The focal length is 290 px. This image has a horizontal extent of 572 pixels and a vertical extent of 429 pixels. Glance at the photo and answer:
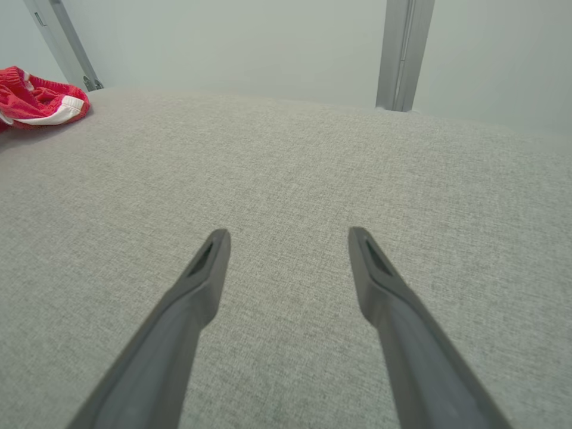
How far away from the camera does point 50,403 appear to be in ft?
0.470

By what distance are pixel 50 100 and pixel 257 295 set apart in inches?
16.95

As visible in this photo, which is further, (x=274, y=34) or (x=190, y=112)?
(x=274, y=34)

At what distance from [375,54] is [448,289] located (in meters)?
0.545

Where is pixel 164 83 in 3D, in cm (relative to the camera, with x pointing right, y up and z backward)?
(-36.6, 39.7, -87.2)

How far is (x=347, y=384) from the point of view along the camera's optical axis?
13.6 cm

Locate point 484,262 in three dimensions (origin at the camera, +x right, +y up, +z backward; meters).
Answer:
(0.116, -0.028, -0.175)

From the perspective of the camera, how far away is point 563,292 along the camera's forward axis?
6.24 inches

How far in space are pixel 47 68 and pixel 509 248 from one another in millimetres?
1164

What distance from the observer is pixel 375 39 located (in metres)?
0.556

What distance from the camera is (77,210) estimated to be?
242mm

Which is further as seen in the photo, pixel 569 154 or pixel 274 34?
pixel 274 34

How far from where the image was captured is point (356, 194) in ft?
0.737

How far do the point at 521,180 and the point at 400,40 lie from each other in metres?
0.430

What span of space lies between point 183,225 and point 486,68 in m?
0.577

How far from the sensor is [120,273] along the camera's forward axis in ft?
0.628

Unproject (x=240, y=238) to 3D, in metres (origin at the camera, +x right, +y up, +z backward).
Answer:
(-0.031, -0.017, -0.202)

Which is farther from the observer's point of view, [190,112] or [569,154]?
[190,112]

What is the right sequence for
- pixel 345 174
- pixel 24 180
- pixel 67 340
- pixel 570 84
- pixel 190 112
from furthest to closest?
pixel 570 84 → pixel 190 112 → pixel 24 180 → pixel 345 174 → pixel 67 340

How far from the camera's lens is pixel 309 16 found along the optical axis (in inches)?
22.81

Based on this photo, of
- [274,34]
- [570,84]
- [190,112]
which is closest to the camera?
[190,112]

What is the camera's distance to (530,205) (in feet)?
0.677

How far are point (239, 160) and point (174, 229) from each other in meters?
0.092
